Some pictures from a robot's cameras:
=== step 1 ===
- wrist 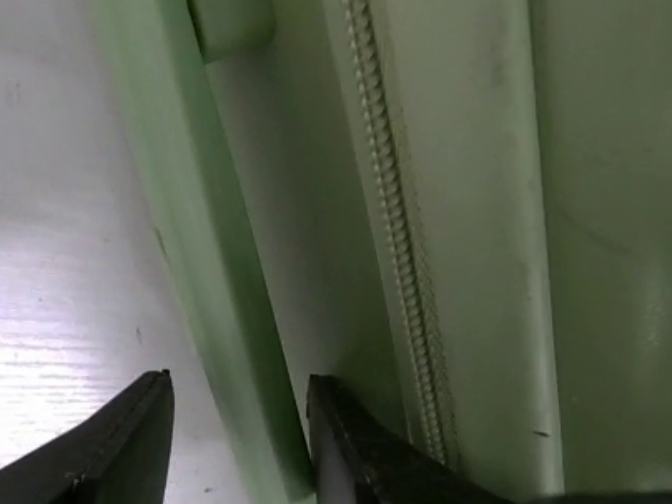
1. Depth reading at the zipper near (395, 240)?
11.4 cm
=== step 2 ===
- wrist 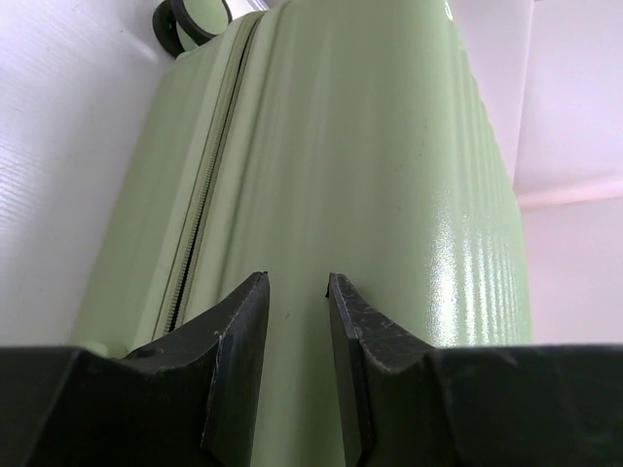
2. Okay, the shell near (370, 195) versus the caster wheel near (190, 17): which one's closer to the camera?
the shell
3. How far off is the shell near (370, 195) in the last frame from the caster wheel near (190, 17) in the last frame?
26.6 cm
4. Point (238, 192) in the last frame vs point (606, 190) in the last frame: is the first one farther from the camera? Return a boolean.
false
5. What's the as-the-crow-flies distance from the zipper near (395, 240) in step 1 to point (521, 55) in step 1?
3.6 cm
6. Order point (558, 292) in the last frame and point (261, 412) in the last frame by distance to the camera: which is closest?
point (261, 412) in the last frame
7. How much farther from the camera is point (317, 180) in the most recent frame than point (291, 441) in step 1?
2.6 cm
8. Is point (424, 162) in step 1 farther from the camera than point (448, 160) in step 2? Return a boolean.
false
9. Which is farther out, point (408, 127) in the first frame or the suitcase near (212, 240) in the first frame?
the suitcase near (212, 240) in the first frame
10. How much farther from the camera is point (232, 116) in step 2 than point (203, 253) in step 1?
7.6 cm
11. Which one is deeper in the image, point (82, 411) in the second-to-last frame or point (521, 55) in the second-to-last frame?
point (82, 411) in the second-to-last frame
